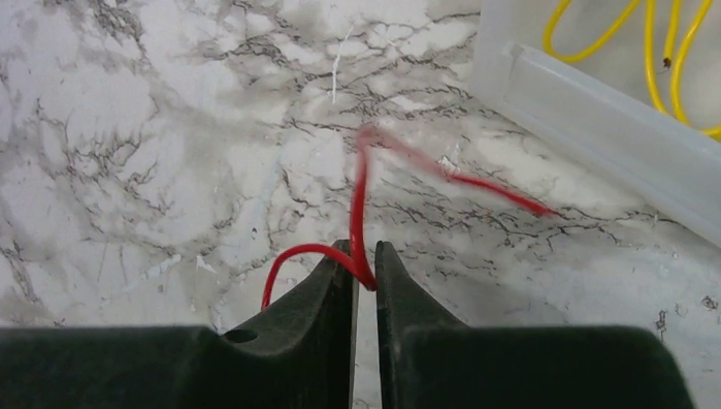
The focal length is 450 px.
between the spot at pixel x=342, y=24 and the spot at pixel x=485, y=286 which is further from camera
spot at pixel x=342, y=24
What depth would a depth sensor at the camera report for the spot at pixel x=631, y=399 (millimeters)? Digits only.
30
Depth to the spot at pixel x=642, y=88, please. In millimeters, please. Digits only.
160
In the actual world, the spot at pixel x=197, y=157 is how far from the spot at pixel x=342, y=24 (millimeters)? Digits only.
121
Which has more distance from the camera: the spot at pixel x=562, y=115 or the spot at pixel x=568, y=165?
spot at pixel x=568, y=165
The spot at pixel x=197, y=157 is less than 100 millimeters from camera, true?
no
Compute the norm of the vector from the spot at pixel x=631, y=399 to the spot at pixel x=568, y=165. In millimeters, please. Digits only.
158
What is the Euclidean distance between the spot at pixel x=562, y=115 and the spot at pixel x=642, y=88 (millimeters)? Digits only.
45
